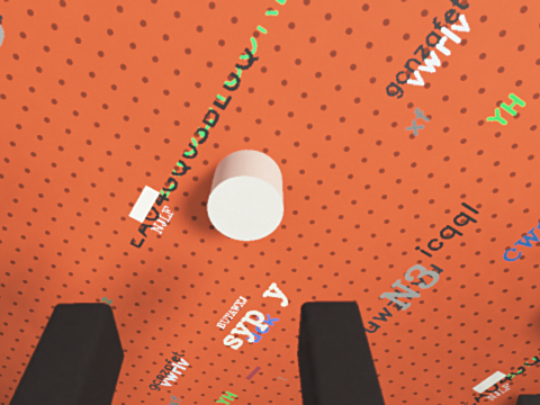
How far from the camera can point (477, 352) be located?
215mm

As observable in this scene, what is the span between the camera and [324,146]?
16.1 cm

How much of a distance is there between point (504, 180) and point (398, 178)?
38mm

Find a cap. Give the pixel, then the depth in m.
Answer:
(246, 196), 0.148 m

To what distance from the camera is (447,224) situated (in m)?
0.178

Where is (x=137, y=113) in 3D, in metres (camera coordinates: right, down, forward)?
(-0.046, -0.031, 0.154)

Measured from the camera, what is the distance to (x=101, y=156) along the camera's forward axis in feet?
0.535

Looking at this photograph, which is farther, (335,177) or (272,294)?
(272,294)

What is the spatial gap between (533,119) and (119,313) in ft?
0.602

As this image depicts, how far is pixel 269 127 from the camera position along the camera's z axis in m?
0.157

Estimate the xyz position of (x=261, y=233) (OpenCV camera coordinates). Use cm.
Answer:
(-0.3, 1.1, 15.5)

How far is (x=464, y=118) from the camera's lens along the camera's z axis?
0.511 feet

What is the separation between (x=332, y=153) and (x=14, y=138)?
0.382ft

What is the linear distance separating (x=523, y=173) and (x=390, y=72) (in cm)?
6.4

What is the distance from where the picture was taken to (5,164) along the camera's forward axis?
16.5 centimetres

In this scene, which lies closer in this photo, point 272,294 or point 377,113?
point 377,113

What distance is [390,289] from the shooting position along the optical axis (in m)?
0.195
